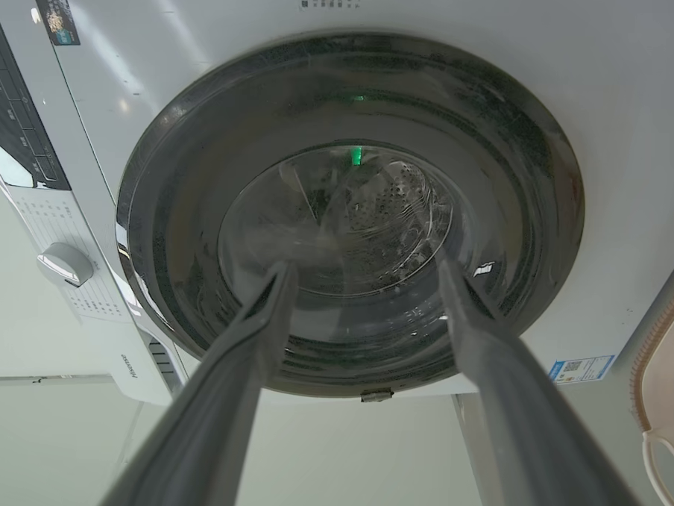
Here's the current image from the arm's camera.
1. Point (571, 193) further away than point (346, 453)?
no
2. Depth to point (131, 301), please.
491 mm
3. What's the additional depth of point (585, 289) compared with point (557, 165)?
168 mm
4. So how far away from us is point (511, 148) in this picture?
319 mm
5. How far away does point (517, 71) sit from the point where this was shot?
313 mm
6. distance point (511, 148) and point (571, 193)
85 mm
